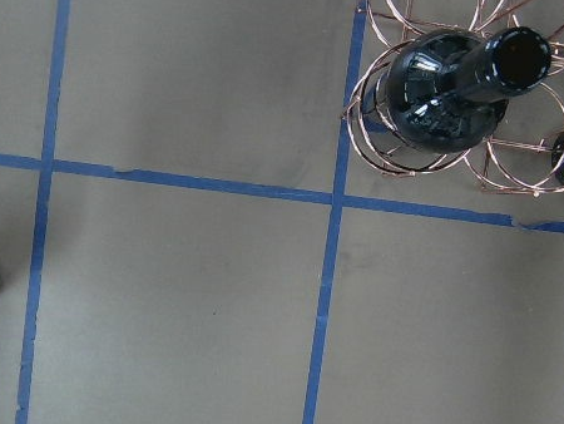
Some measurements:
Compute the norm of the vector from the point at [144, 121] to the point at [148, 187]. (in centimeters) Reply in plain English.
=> The distance of the point at [144, 121] from the point at [148, 187] is about 6 centimeters.
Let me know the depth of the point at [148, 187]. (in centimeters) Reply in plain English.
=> The point at [148, 187] has a depth from the camera of 50 centimeters.
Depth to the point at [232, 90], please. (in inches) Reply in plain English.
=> From the lens, the point at [232, 90] is about 19 inches away.
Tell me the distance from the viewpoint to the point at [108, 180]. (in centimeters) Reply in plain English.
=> Along the camera's viewing axis, the point at [108, 180] is 50 centimeters out.
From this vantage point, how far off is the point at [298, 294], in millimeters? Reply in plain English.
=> The point at [298, 294] is at a depth of 501 millimeters.
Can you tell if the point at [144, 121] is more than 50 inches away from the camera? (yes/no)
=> No
